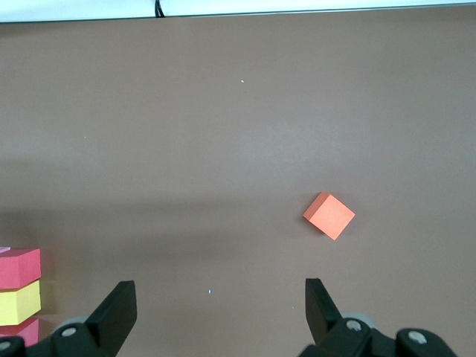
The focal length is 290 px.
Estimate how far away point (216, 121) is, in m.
0.577
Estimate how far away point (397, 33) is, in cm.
56.3
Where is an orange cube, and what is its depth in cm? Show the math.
Position in the image: (329, 216)
Endpoints: (312, 202), (345, 227)
Size in pixels = sqrt((345 - 312)^2 + (227 - 202)^2) = 41 px
Real size ≈ 7.5 cm
Depth = focal length * real size / size in pixels = 290 * 7.5 / 41 = 53.0 cm
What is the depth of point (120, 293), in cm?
13.2
